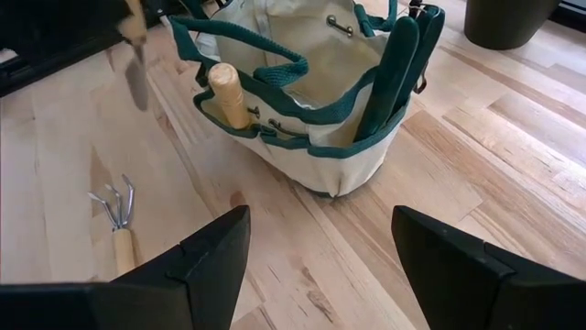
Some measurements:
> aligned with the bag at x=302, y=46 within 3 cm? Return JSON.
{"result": false}
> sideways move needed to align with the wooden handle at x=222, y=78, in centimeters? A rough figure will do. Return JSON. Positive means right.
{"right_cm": -6}
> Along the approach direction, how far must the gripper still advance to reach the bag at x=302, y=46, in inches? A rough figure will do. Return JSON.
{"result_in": 8}
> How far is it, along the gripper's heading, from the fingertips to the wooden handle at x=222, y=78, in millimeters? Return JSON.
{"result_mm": 100}
